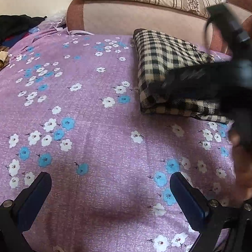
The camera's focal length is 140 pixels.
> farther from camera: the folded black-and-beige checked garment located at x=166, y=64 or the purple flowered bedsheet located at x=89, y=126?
the folded black-and-beige checked garment
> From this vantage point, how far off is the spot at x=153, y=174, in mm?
180 millimetres
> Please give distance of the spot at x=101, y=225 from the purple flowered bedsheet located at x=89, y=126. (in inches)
5.9 inches
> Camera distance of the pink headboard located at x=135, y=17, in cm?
48.7 centimetres
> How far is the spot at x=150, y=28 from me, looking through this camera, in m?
0.523 metres
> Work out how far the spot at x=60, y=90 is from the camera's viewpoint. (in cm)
27.1 centimetres
